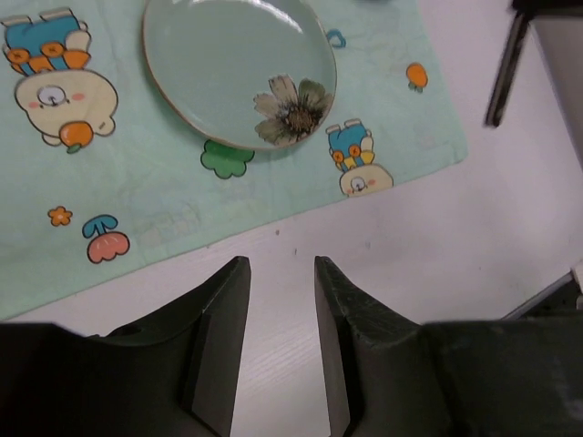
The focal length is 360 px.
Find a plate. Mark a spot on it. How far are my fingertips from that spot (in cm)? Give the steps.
Where the fingertips would meet: pixel (280, 262), depth ≈ 14.9 cm
Plate: pixel (243, 68), depth ≈ 36.2 cm
Ahead = object depth − fingertip depth = 36.2 − 14.9 = 21.3 cm
Right of the fingertips ≈ -4.6 cm
Down from the fingertips ≈ -17.4 cm
Straight-line distance = √(ahead² + right² + down²) = √(21.3² + (-4.6)² + (-17.4)²) = 27.9 cm
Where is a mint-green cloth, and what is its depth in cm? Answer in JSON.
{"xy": [152, 191], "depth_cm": 31.3}
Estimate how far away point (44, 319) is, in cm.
26.8
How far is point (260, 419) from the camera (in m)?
0.324
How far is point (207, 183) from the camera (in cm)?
33.4
